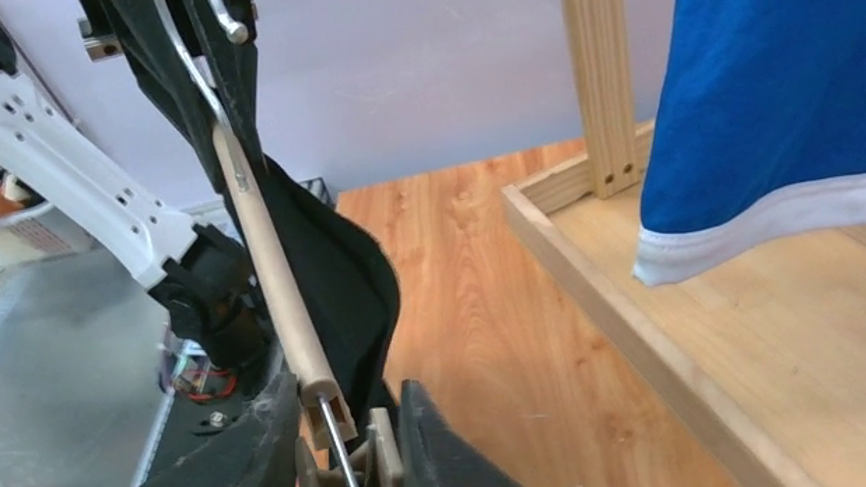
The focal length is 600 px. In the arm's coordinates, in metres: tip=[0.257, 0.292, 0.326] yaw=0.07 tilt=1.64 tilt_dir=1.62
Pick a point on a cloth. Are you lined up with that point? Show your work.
Cloth: at (814, 137)
Spot straight below the gripper: (355, 392)
Gap right in the picture ≈ 0.136 m
Gap up in the picture ≈ 0.068 m
Picture right, in the arm's axes = (cos(yaw), sin(yaw)) = (cos(0.07), sin(0.07)) = (0.998, 0.070)
Picture up, in the arm's axes = (-sin(yaw), cos(yaw)) = (-0.070, 0.998)
Move = gap right × picture right + gap up × picture up = 0.136 × (0.998, 0.070) + 0.068 × (-0.070, 0.998) = (0.131, 0.077) m
Goal = tip + move = (0.257, 0.292) + (0.131, 0.077) = (0.388, 0.369) m
Distance to move = √(0.131² + 0.077²) = 0.152 m
Lined up (within 0.02 m)? 0.152 ≥ 0.02, so no
